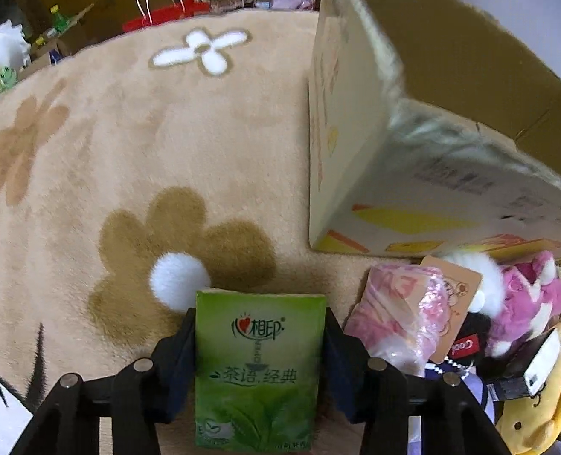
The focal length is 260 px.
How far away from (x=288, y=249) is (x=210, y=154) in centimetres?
7.8

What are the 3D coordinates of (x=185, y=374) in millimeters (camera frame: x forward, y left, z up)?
(76, 32, -50)

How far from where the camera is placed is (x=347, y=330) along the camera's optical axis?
12.3 cm

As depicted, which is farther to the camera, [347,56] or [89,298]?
[89,298]

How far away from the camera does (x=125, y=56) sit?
0.629 ft

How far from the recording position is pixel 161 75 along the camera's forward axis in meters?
0.182

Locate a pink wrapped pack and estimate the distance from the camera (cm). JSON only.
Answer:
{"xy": [396, 314], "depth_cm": 9.9}

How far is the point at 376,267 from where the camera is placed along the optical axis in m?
0.132

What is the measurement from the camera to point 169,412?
0.186ft

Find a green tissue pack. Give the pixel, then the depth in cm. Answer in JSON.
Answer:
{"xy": [259, 373], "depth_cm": 8.8}

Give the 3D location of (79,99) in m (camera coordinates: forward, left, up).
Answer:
(0.169, 0.181, 0.124)

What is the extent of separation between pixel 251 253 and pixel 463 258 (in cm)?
11.6

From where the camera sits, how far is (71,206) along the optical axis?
0.138 m

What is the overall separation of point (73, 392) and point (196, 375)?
4.9 centimetres

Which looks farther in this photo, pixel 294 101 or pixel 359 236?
pixel 294 101

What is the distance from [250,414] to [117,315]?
9.3 centimetres

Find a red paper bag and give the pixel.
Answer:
(165, 11)

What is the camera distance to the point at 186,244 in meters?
0.140

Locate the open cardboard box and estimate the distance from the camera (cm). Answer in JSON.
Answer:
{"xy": [353, 139], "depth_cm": 6.6}

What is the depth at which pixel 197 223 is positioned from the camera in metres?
0.144

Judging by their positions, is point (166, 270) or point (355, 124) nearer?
point (355, 124)
